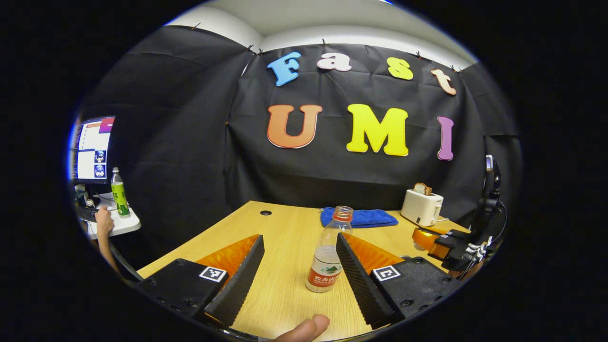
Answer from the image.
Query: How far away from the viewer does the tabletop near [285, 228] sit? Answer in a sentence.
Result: Its depth is about 496 mm.
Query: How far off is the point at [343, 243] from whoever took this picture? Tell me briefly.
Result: Somewhere near 126 mm.
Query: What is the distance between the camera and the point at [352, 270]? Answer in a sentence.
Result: It's roughly 88 mm from the lens.
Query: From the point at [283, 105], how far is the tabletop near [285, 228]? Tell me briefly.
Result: About 701 mm.
